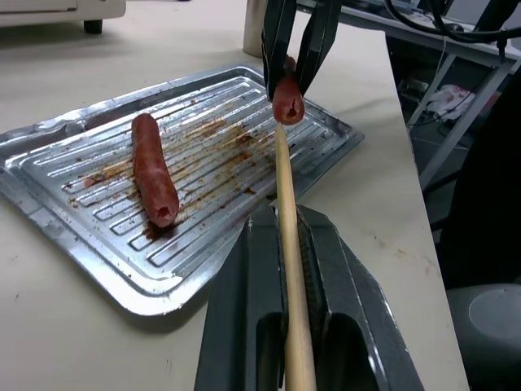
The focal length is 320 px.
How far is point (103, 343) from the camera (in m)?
0.118
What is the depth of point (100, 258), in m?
0.138
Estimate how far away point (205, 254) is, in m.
0.153
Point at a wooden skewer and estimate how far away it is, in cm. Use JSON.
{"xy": [299, 364], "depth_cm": 6.0}
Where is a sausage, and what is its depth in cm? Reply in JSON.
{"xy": [158, 191], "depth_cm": 15.6}
